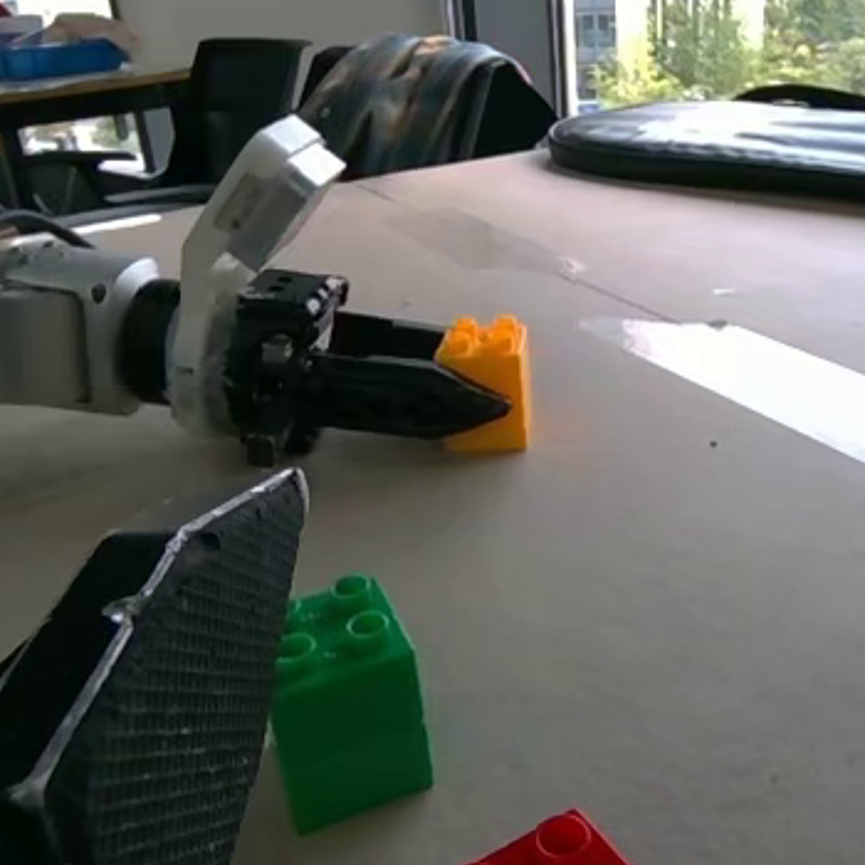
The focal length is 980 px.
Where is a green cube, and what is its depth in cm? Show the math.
Position in the image: (347, 695)
Endpoints: (328, 592), (361, 809)
Apparent span = sqrt((361 - 328)**2 + (809 - 592)**2) = 219 px
True span ~ 4.7 cm
Depth = focal length * true span / apparent span = 980 * 4.7 / 219 = 21.0 cm
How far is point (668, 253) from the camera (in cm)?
56.2
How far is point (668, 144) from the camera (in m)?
0.744
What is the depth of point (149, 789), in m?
0.067
